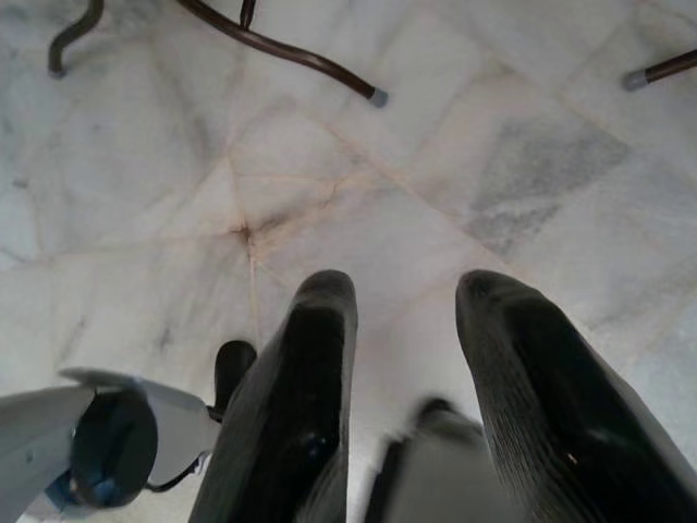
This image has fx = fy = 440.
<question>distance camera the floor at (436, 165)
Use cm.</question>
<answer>69.3 cm</answer>
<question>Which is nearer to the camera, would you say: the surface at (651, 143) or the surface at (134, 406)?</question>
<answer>the surface at (134, 406)</answer>
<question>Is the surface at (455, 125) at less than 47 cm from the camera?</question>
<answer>no</answer>
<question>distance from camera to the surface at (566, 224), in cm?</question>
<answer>64.7 cm</answer>
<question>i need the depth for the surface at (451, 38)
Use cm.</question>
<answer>72.5 cm</answer>
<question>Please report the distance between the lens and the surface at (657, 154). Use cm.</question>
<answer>64.6 cm</answer>
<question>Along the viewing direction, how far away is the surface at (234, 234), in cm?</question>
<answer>72.7 cm</answer>
